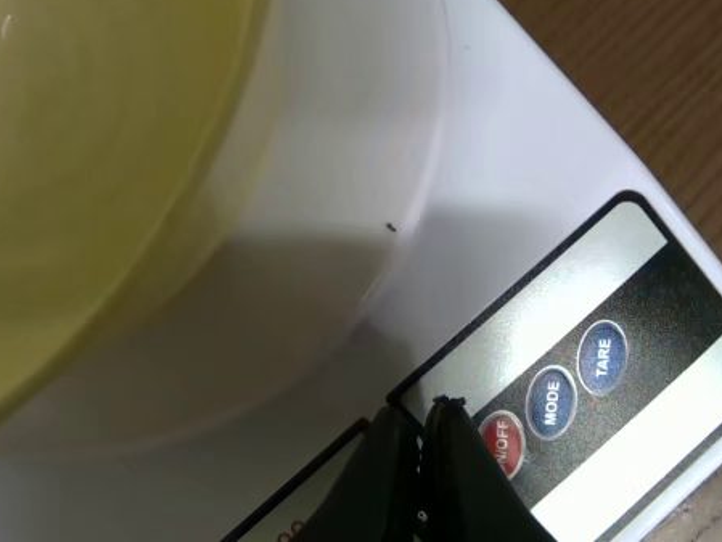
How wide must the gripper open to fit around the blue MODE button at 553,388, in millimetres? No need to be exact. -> roughly 11 mm
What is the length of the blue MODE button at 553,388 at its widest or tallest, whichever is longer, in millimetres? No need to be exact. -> roughly 15 mm
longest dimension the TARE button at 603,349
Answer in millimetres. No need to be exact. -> roughly 16 mm
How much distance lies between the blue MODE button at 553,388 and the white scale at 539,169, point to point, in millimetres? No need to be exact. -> roughly 46 mm
